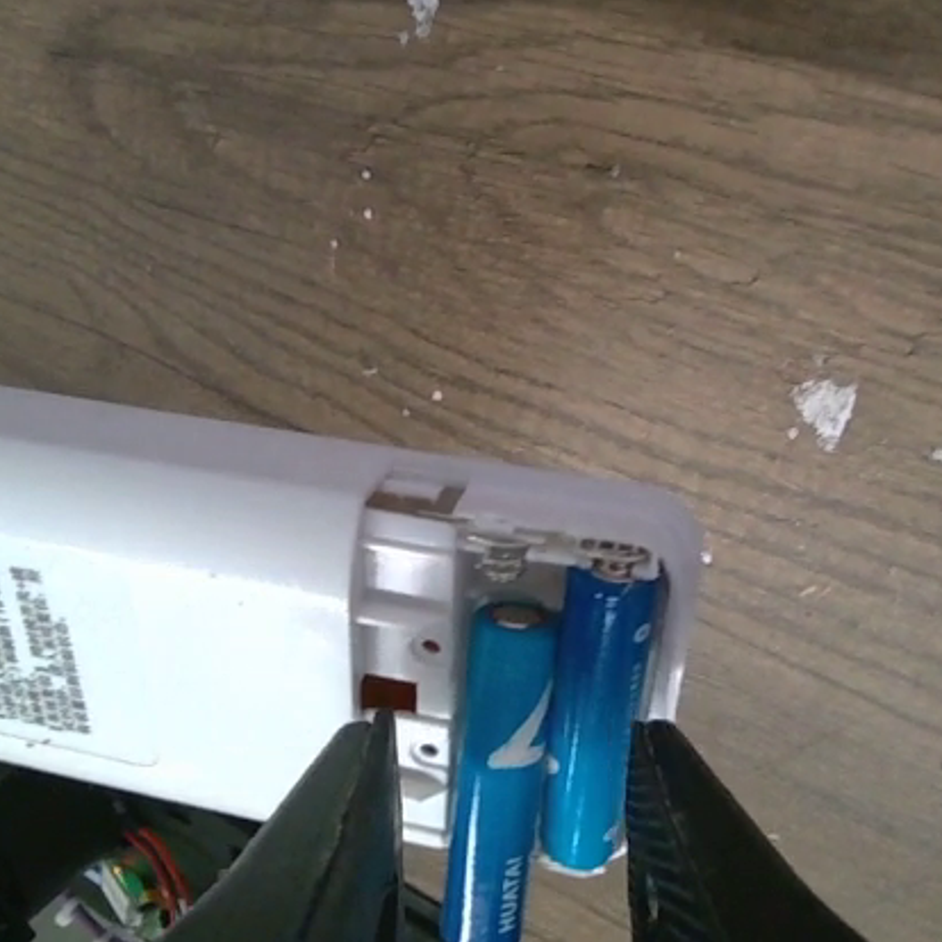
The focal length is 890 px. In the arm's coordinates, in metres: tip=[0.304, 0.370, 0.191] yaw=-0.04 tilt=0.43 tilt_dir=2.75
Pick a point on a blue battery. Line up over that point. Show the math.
Blue battery: at (510, 635)
Going straight down, the gripper lands at: (571, 743)
Gap right in the picture: about -0.007 m
Gap up in the picture: about 0.013 m
Picture right, in the arm's axes = (cos(yaw), sin(yaw)) = (cos(-0.04), sin(-0.04)) = (0.999, -0.040)
Picture up, in the arm's axes = (-sin(yaw), cos(yaw)) = (0.040, 0.999)
Move = gap right * picture right + gap up * picture up = -0.007 * (0.999, -0.040) + 0.013 * (0.040, 0.999) = (-0.006, 0.013) m
New position = tip + move = (0.304, 0.370) + (-0.006, 0.013) = (0.298, 0.383) m
Distance to move = sqrt((-0.006)^2 + 0.013^2) = 0.014 m
Lined up already (within 0.02 m)? 0.014 < 0.02, so yes
